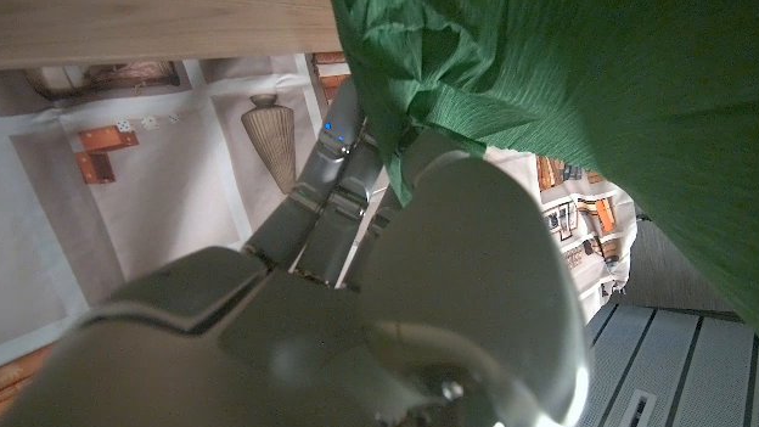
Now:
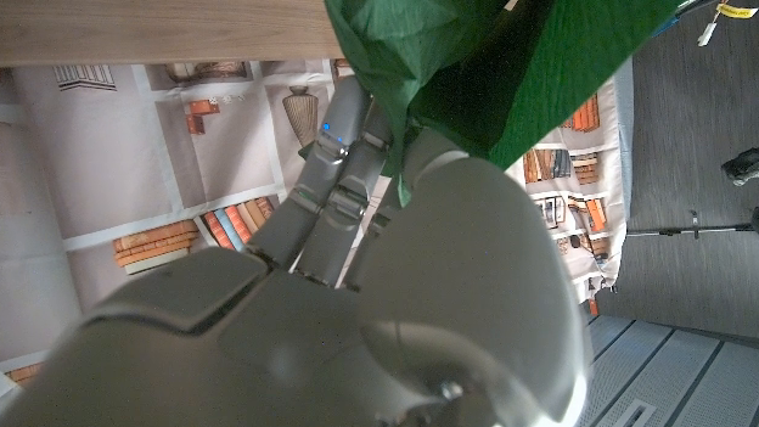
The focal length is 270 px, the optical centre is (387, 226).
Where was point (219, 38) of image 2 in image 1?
[116, 21]
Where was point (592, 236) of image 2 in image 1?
[603, 239]
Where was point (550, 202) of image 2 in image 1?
[563, 209]
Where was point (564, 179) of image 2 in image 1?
[575, 181]
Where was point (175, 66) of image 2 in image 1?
[45, 72]
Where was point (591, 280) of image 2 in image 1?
[604, 286]
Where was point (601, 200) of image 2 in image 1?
[609, 199]
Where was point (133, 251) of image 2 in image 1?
out of view
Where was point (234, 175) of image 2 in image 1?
[172, 243]
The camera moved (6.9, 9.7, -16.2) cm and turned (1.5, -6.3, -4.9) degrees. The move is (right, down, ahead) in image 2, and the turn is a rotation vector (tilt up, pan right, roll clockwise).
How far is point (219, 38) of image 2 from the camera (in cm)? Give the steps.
Same point in image 1: (116, 21)
Lens distortion: small, but non-square pixels can throw off triangulation
Estimated depth ≈ 43.8 cm
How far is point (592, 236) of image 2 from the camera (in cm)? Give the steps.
Same point in image 1: (603, 239)
Lens distortion: small
Corrected for the turn = (603, 239) rotated by (-1.5, 6.3, 4.9) degrees = (655, 270)
Shift in x = 655 − 592 = 63 px
Pixels from centre = 655 − 387 = 268 px
Depth = (focal length × move right − pixels from centre × move ahead) / shift = (270 × 6.9 − 268 × (-16.2)) / 63 = (1863 − (-4341.6)) / 63 = 6204.6 / 63 = 98.5 cm
